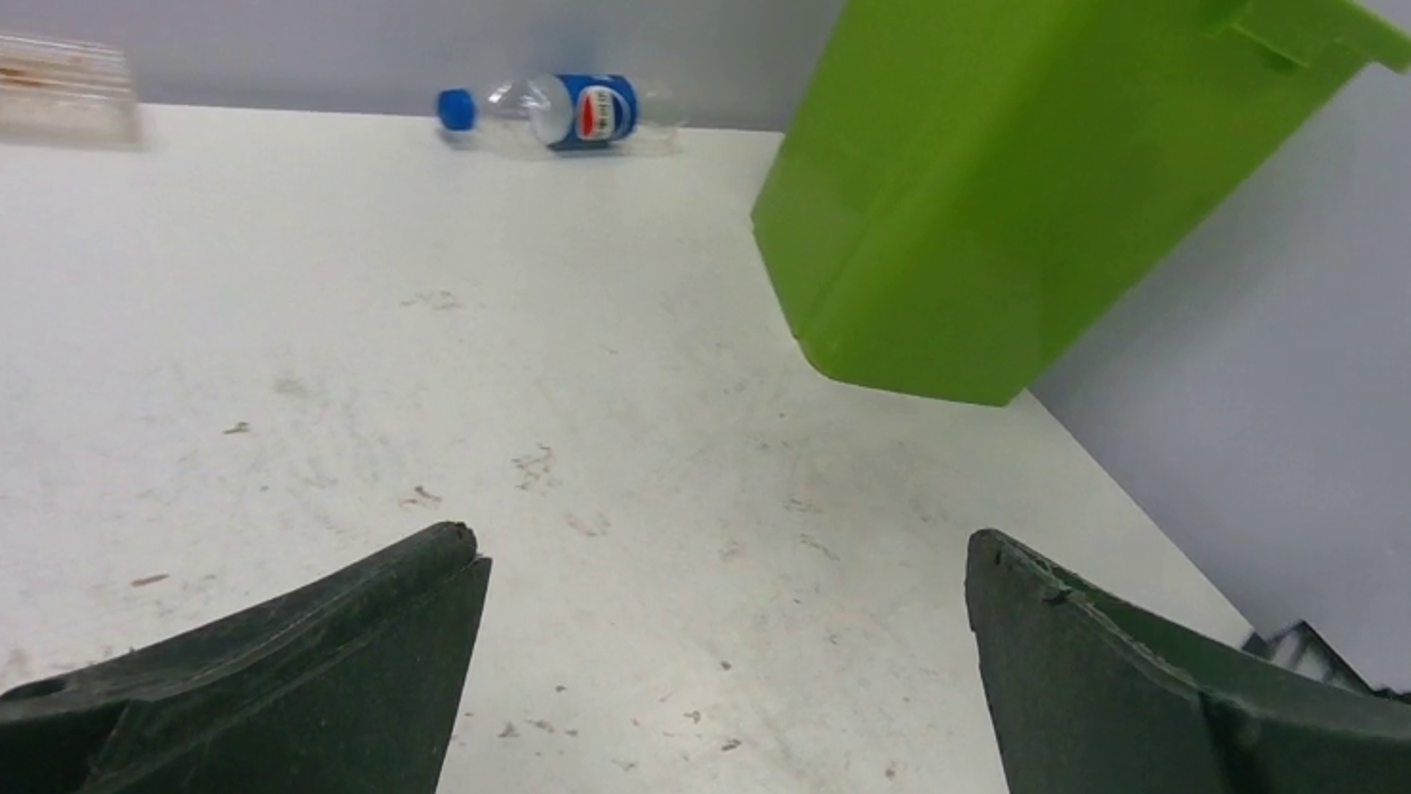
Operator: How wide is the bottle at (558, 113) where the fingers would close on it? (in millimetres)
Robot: 60 millimeters
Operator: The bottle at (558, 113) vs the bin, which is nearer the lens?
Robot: the bin
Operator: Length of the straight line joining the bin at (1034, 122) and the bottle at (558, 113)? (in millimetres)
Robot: 384 millimeters
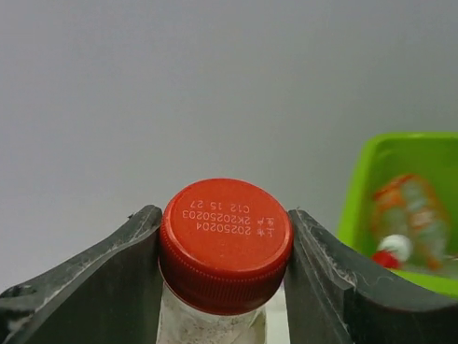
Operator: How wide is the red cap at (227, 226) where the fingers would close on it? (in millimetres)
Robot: 36 millimeters
